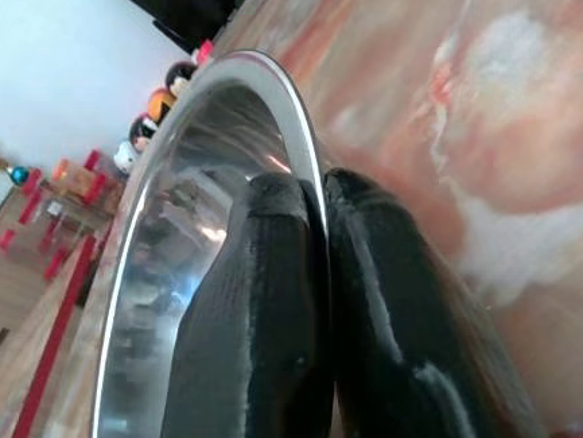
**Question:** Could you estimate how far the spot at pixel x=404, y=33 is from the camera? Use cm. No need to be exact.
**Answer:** 25 cm

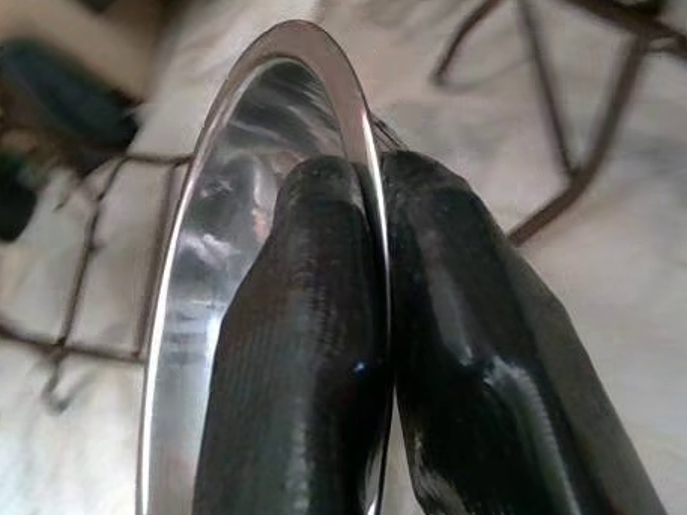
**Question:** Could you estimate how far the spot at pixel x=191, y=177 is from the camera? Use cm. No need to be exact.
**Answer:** 20 cm

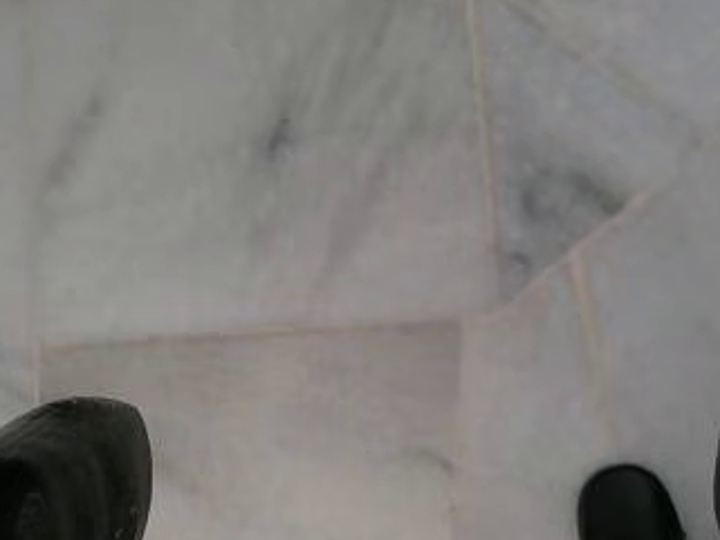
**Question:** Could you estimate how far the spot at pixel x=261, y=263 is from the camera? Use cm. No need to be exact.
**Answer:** 72 cm

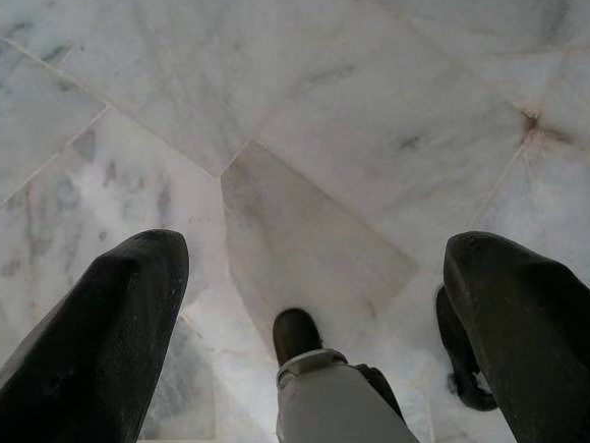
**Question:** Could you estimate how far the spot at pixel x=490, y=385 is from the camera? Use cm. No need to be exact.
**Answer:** 9 cm

